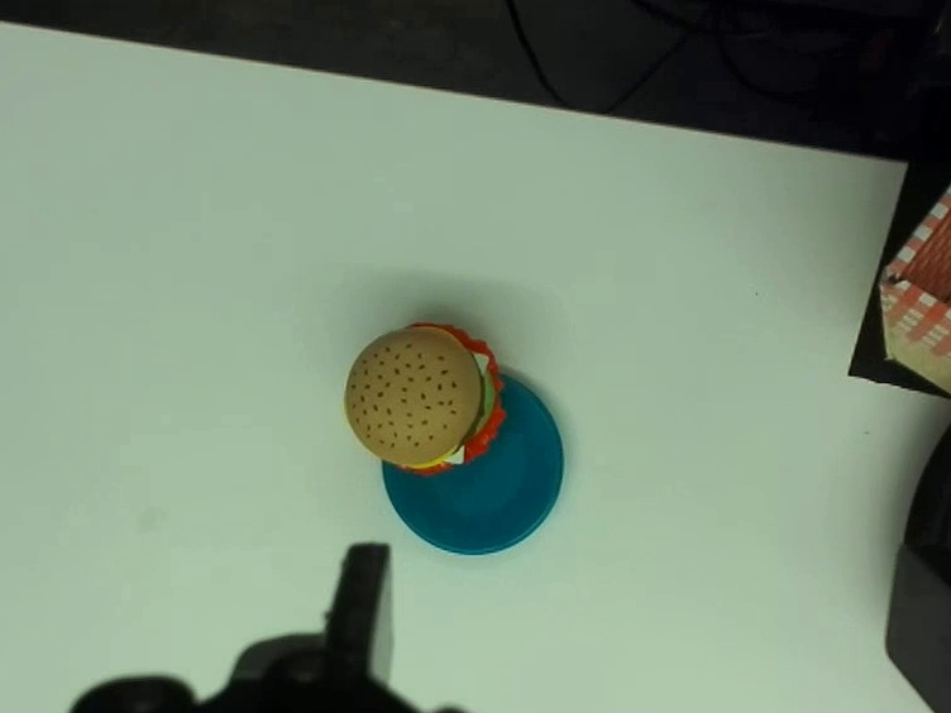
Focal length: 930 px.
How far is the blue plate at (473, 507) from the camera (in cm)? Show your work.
Physical size ~ 9.6 cm
Edge pixels: (413, 531), (556, 426)
Size in pixels = sqrt((556 - 413)**2 + (531 - 426)**2) = 177 px
Distance from the camera = focal length * physical size / size in pixels = 930 * 9.6 / 177 = 50.4 cm
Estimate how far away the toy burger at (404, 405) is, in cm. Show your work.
Physical size ~ 7.9 cm
Edge pixels: (350, 425), (499, 372)
Size in pixels = sqrt((499 - 350)**2 + (425 - 372)**2) = 158 px
Distance from the camera = focal length * physical size / size in pixels = 930 * 7.9 / 158 = 46.5 cm
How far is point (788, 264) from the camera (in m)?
0.465
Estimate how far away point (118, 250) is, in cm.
54.3
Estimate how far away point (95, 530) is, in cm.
55.6
